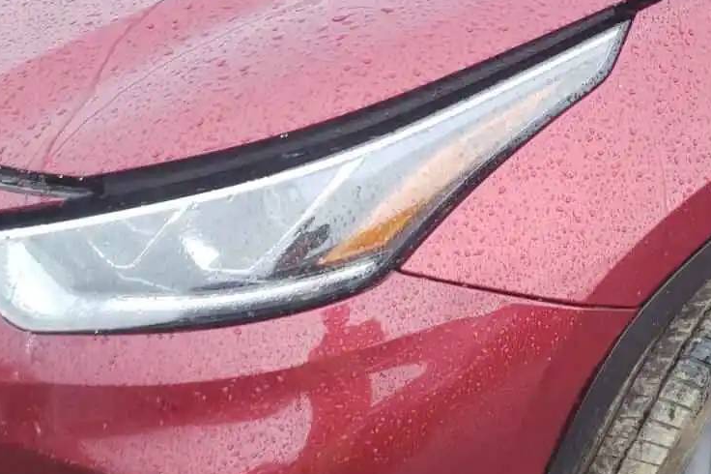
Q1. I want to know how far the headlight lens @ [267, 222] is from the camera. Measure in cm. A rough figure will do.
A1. 138 centimeters

